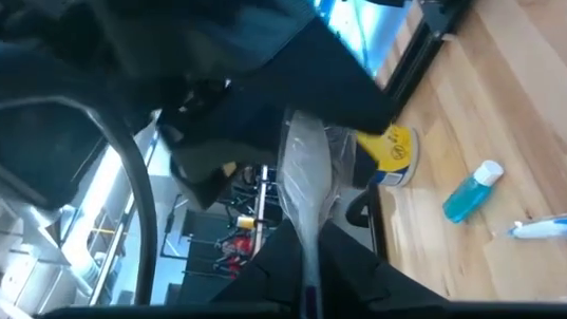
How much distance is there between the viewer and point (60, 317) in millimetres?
34

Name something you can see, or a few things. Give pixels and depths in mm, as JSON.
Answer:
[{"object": "plastic-wrapped toothbrush", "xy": [305, 187], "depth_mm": 99}]

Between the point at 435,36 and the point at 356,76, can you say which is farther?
the point at 435,36

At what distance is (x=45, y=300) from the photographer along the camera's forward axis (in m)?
3.347

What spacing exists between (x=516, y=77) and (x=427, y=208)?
21.7 centimetres

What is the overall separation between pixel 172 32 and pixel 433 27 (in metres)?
0.545

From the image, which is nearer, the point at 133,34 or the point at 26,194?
the point at 133,34

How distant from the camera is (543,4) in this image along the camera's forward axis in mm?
366

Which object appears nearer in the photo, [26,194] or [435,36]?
[26,194]

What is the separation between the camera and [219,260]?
3806 millimetres

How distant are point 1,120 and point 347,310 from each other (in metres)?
0.112

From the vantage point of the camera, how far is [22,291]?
120.30 inches

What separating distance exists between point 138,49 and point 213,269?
4.002 m

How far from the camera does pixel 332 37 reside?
0.317 ft

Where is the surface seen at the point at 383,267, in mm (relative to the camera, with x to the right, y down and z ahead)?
(21, 23, 72)

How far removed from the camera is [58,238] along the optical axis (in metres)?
2.975

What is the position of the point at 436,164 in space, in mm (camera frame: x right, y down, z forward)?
(228, 7, 513)

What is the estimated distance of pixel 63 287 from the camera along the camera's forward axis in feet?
11.618
